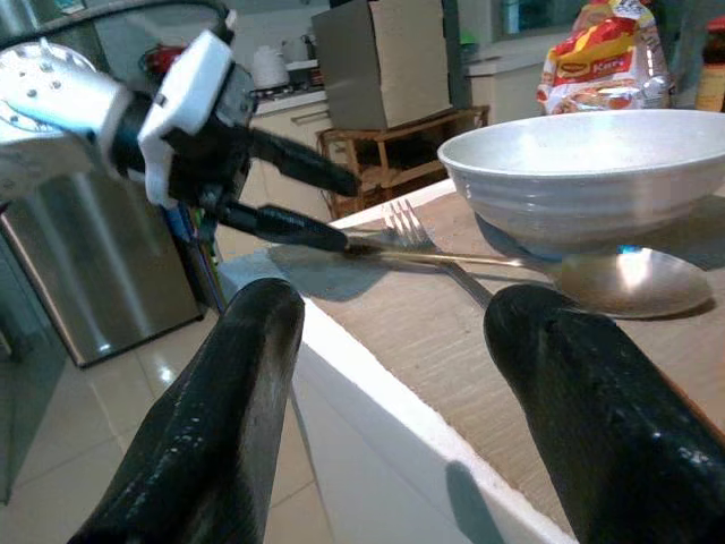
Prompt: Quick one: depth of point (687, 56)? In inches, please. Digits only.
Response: 17.5

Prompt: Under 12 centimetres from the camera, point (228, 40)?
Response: no

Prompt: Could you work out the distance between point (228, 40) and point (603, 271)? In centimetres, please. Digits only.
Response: 21.7

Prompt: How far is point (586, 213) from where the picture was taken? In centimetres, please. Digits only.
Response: 20.5

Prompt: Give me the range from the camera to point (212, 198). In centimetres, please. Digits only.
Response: 24.3

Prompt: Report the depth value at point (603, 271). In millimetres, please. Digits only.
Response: 230

